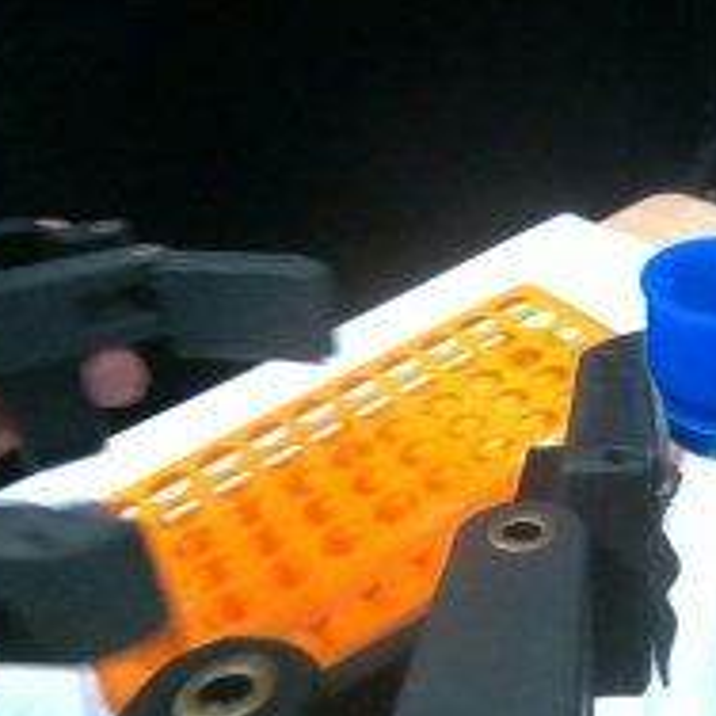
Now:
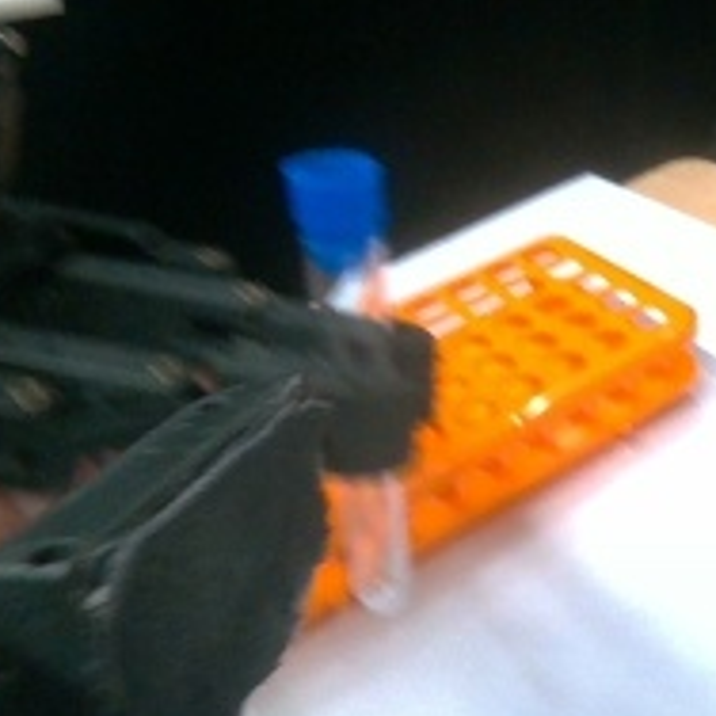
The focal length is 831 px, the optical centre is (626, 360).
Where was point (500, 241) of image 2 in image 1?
[474, 293]
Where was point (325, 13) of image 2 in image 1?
[301, 51]
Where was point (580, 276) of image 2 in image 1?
[554, 326]
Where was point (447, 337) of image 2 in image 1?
[416, 394]
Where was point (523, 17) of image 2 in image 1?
[501, 46]
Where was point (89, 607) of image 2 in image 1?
on the gripper
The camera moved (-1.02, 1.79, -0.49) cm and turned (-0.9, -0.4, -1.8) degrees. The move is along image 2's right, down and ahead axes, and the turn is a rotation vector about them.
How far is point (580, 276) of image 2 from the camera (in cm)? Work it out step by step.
In image 1: (554, 326)
Lens distortion: small
Without the rotation = (554, 326) rotated by (0.9, 0.4, 1.8) degrees = (561, 311)
Shift in y = 311 - 276 = 35 px
Pixels from centre = 311 - 360 = -49 px
Depth = (focal length * move down - pixels from centre * move ahead) / shift = (831 * 1.79 - (-49) * (-0.49)) / 35 = (1487.49 - 24.01) / 35 = 1463.48 / 35 = 41.8 cm
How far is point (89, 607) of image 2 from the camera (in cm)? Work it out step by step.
In image 1: it moves with the camera, so can't triangulate
Estimated depth: about 5.6 cm
